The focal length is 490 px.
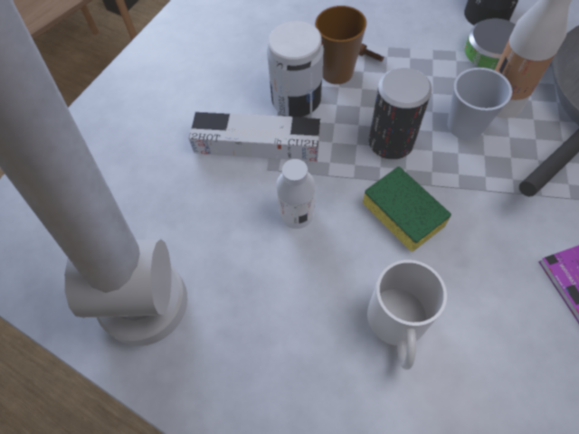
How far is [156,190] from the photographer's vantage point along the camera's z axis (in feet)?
2.322

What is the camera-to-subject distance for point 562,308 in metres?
0.611

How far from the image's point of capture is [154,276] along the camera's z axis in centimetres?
51.7

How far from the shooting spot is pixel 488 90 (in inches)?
27.75

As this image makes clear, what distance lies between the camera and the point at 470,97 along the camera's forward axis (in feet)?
2.375

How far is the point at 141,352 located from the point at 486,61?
65.7 centimetres

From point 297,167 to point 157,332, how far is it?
25.8 centimetres

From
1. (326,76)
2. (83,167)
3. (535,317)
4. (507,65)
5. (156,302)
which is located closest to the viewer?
(83,167)

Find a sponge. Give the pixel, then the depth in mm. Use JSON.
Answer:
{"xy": [405, 208], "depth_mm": 639}

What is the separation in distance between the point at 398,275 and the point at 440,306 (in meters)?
0.063

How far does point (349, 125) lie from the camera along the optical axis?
2.452 ft

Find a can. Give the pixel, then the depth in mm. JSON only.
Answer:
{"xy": [398, 112], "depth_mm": 620}

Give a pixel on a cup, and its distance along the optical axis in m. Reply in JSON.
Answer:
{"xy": [340, 50], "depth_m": 0.710}

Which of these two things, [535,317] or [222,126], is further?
[222,126]

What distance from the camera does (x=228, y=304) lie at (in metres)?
0.625

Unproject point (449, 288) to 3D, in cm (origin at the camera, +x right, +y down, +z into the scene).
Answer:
(20.0, 9.0, 62.6)

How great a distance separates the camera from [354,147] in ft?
2.388

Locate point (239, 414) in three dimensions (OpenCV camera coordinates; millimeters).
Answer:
(-58, 228, 563)

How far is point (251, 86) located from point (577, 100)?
0.493 m

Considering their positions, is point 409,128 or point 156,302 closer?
point 156,302
